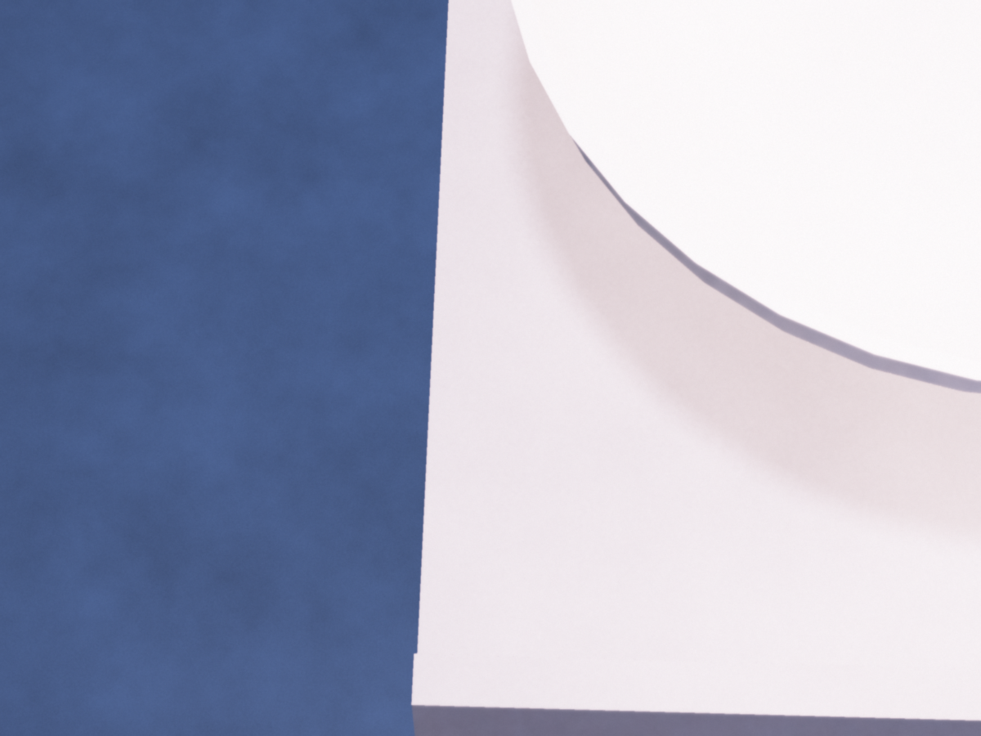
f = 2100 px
Of the surface at [450, 590] and the surface at [375, 626], nearest the camera position is the surface at [450, 590].
As the crow flies, the surface at [608, 302] to the surface at [593, 2] is 5.3 cm.
From where the picture was taken, the surface at [593, 2] is about 36.6 cm away.
The depth of the surface at [979, 289] is 36.0 cm.
Along the camera's viewing axis, the surface at [608, 302] is 36.5 cm out.
From the viewpoint of this photo, the surface at [665, 319] is 36.3 cm away.
